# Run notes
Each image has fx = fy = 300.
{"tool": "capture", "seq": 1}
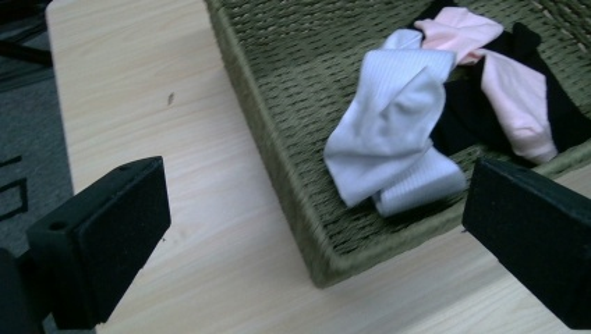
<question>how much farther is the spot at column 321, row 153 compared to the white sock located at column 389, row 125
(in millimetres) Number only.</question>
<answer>69</answer>
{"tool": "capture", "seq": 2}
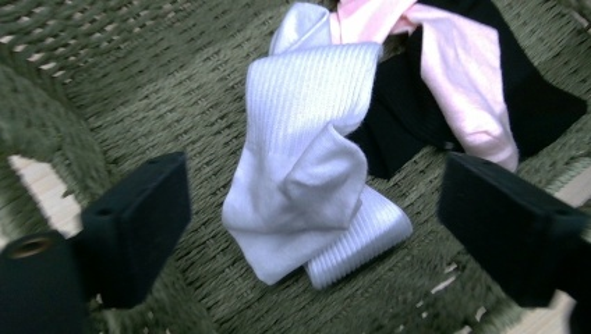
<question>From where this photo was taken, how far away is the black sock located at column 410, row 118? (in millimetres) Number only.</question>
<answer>217</answer>
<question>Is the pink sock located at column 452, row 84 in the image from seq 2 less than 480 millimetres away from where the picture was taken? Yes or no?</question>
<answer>yes</answer>
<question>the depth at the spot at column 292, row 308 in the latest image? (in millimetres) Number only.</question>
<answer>205</answer>
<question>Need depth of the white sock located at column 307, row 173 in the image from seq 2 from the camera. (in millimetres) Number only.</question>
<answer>130</answer>
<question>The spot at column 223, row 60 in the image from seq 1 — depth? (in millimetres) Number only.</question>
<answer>302</answer>
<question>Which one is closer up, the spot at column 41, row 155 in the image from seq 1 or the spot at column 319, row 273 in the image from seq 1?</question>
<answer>spot at column 319, row 273 in the image from seq 1</answer>
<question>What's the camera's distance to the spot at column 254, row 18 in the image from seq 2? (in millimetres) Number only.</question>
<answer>241</answer>
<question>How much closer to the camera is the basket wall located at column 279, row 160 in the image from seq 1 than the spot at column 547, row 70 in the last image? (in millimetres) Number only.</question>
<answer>78</answer>
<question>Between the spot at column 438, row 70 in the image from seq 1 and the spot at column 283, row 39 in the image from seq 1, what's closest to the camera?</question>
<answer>spot at column 438, row 70 in the image from seq 1</answer>
